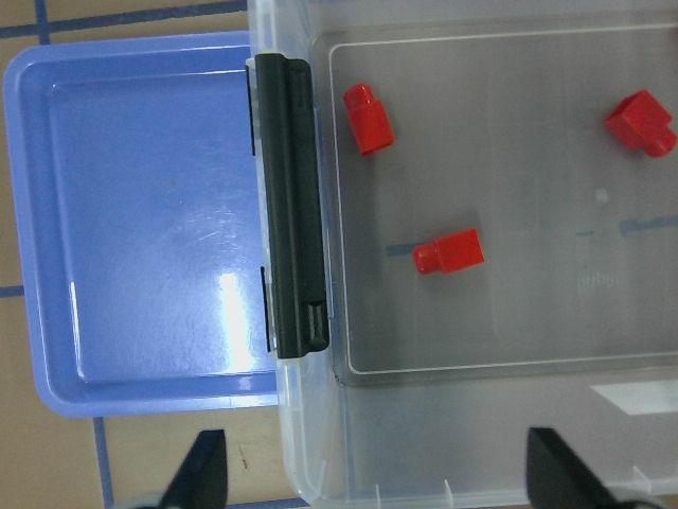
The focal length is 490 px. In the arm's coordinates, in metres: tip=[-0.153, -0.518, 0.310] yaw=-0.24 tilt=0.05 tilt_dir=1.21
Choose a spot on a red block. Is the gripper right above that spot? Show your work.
Red block: at (456, 251)
Spot straight below the gripper: (353, 298)
Offset right in the image ≈ 0.087 m
Offset up in the image ≈ 0.045 m
Image right, in the arm's axes = (cos(yaw), sin(yaw)) = (cos(-0.24), sin(-0.24)) = (0.971, -0.238)
Image up, in the arm's axes = (-sin(yaw), cos(yaw)) = (0.238, 0.971)
Move = offset right × image right + offset up × image up = 0.087 × (0.971, -0.238) + 0.045 × (0.238, 0.971) = (0.095, 0.023) m
Goal = tip + move = (-0.153, -0.518) + (0.095, 0.023) = (-0.058, -0.495) m
Distance to move = √(0.095² + 0.023²) = 0.098 m
Lined up (within 0.02 m)? 0.098 ≥ 0.02, so no
